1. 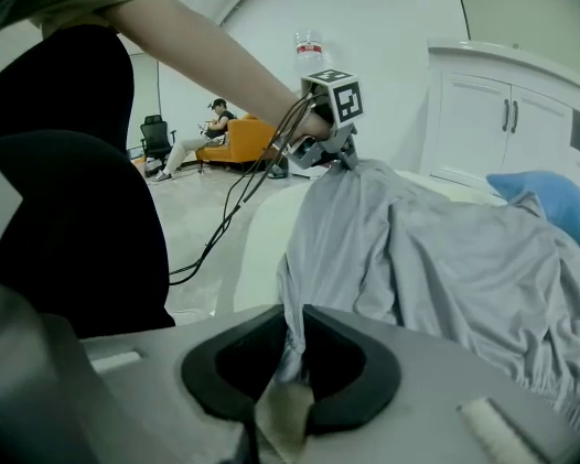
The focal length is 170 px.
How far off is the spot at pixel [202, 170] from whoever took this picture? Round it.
Around 199 cm.
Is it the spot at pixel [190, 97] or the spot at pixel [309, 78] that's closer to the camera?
Looks like the spot at pixel [309, 78].
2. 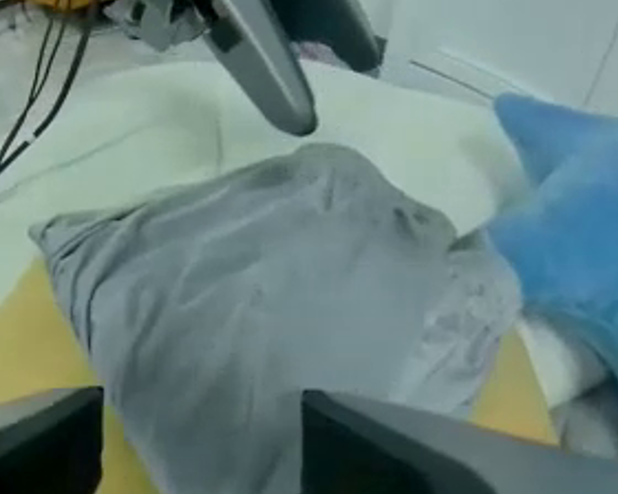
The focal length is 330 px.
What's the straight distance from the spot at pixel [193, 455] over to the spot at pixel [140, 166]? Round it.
Roughly 27 cm.
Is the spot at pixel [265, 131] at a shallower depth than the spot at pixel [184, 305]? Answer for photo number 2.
no
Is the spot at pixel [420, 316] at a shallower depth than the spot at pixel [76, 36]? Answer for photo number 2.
yes
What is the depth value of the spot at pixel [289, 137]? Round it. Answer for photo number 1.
The spot at pixel [289, 137] sits about 24 cm away.
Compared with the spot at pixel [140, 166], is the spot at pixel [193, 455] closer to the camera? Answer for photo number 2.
yes
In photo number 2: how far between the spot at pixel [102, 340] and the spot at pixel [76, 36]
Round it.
approx 172 cm
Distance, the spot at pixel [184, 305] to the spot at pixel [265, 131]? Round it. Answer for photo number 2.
Straight line: 27 cm.
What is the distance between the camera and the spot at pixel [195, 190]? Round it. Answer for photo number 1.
The camera is 128 cm from the spot at pixel [195, 190].
